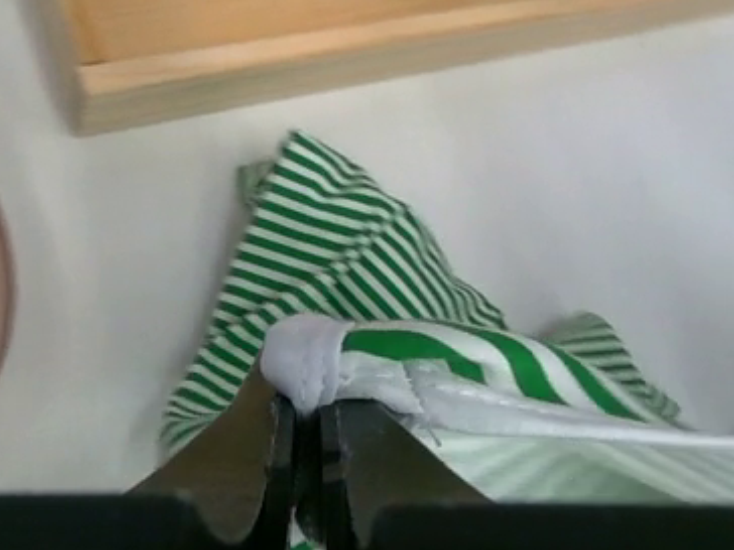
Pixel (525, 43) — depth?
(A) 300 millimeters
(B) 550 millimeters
(B)

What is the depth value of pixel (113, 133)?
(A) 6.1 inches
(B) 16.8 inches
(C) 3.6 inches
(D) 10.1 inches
(B)

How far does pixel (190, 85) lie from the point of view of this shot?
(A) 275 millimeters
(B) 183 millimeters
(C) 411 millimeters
(C)

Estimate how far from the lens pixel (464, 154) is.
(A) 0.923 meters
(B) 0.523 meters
(B)

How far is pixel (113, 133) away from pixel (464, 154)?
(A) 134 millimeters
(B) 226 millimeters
(B)

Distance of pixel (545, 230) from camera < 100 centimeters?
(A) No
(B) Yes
(B)

